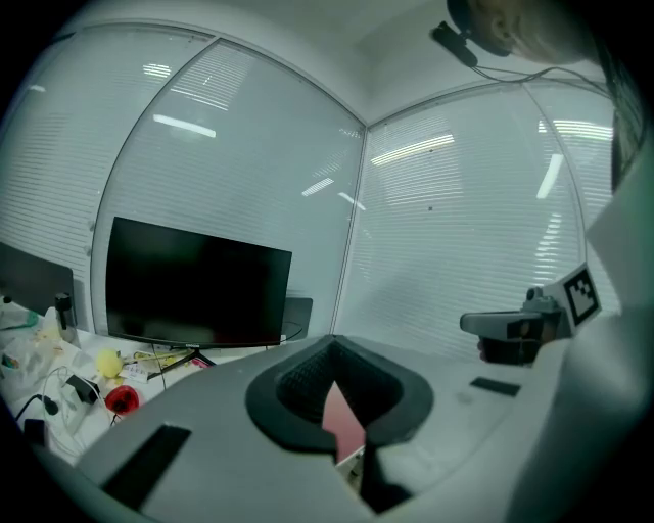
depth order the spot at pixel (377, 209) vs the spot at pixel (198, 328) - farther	The spot at pixel (377, 209).
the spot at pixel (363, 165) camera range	39.5 inches.
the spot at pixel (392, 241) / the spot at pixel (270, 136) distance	32.1 inches.
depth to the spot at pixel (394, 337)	26.2 inches.
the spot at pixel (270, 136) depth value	23.8 inches.
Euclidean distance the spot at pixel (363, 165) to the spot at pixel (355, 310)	39.0 inches.
